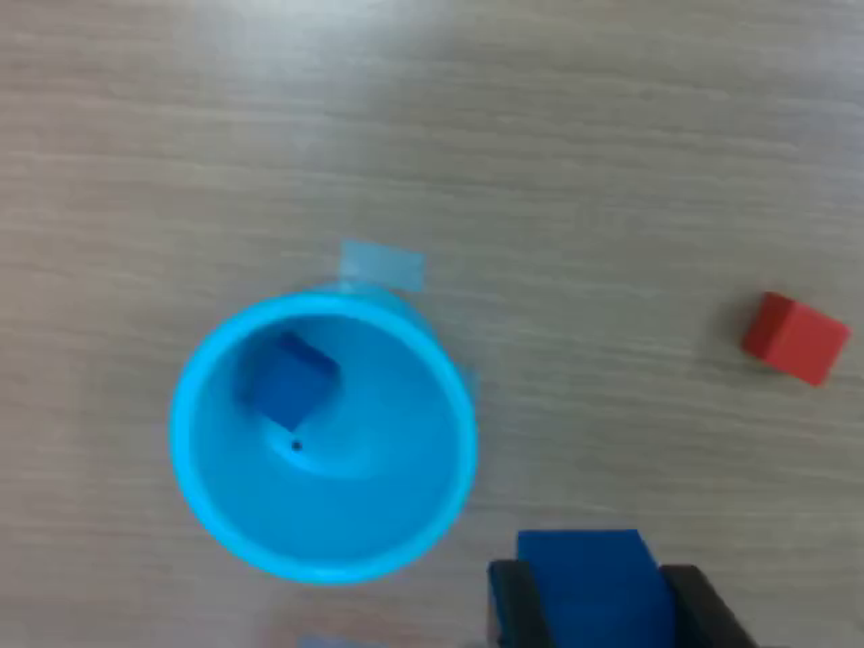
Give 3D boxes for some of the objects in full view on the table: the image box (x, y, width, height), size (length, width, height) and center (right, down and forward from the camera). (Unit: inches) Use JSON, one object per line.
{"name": "red cube", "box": [742, 292, 108, 94], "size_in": [1.1, 1.0, 1.1], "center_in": [5.4, 0.2, 12.6]}

